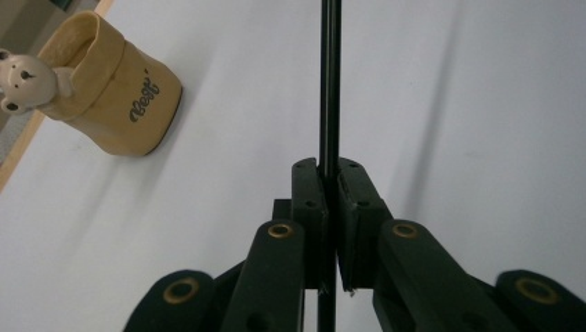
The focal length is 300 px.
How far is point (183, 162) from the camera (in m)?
0.228
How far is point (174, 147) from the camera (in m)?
0.238
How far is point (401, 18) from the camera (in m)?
0.190
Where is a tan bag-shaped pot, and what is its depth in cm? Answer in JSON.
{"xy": [119, 107], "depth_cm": 20.9}
